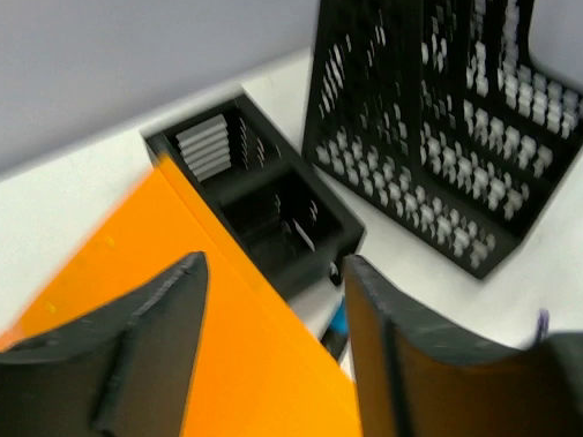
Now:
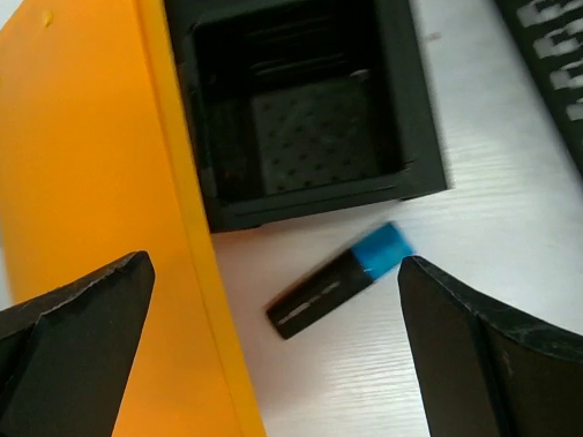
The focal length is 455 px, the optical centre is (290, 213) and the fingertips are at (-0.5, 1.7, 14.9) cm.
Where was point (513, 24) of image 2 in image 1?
[349, 185]
